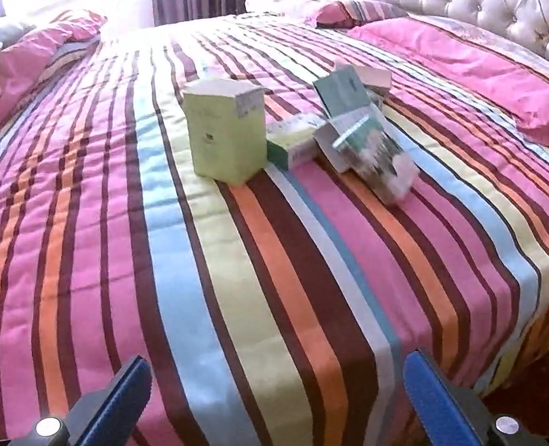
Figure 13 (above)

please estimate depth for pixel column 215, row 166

Approximately 0.299 m

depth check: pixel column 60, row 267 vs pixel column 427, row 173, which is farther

Pixel column 427, row 173

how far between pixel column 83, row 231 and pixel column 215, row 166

Approximately 0.131 m

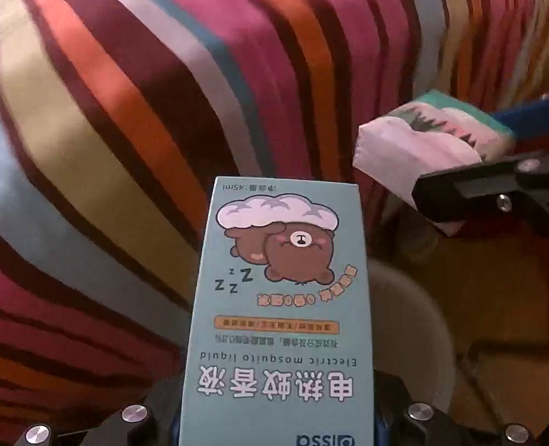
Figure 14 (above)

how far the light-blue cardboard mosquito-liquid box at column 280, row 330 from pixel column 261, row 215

Approximately 0.032 m

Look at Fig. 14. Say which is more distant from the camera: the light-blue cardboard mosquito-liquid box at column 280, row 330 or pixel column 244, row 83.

Pixel column 244, row 83

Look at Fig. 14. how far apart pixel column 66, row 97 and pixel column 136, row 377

Approximately 0.257 m

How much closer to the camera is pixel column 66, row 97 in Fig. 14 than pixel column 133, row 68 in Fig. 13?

0.534 m

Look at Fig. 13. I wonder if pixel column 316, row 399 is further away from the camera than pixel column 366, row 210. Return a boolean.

False

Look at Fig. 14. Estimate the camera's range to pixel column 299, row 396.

Approximately 0.065 m

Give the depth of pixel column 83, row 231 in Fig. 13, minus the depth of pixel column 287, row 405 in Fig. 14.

0.196 m

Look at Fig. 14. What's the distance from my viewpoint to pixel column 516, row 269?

Approximately 0.580 m

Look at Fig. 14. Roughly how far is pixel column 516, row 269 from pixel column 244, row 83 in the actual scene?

Approximately 0.698 m

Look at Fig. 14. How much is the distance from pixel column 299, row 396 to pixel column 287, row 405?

Approximately 0.003 m

